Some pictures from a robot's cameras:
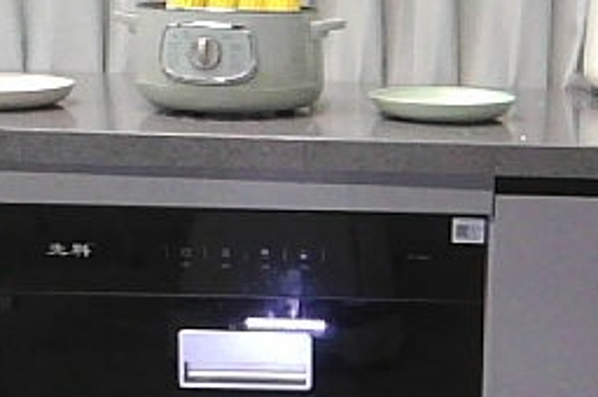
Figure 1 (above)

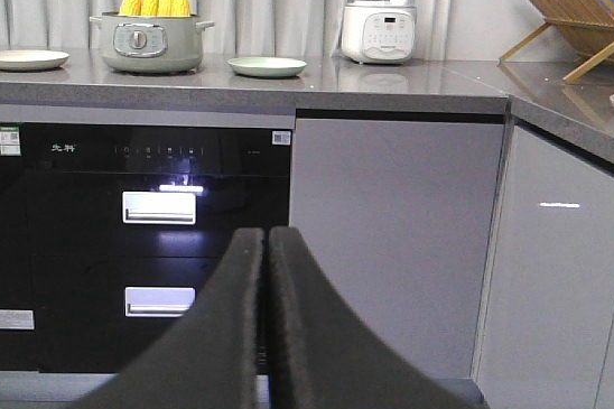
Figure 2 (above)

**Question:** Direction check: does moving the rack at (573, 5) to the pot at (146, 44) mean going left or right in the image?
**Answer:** Left.

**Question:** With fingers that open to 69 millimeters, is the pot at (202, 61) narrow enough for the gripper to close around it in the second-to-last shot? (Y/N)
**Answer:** N.

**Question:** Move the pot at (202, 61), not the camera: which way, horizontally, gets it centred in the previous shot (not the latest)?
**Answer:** Right.

